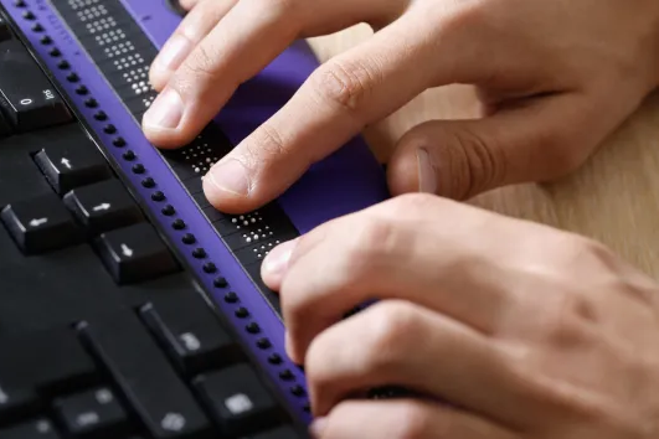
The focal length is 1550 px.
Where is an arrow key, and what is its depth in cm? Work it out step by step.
Position in the image: (40, 225)
Opposite edges: (0, 215), (81, 236)
Size in the image = √((81 - 0)² + (236 - 215)²) = 84 px
Actual size ≈ 1.8 cm
Depth = focal length · actual size / size in the image = 1550 · 1.8 / 84 = 33.2 cm
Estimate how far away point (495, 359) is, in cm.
31.6
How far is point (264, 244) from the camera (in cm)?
35.7
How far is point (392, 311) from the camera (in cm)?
31.6
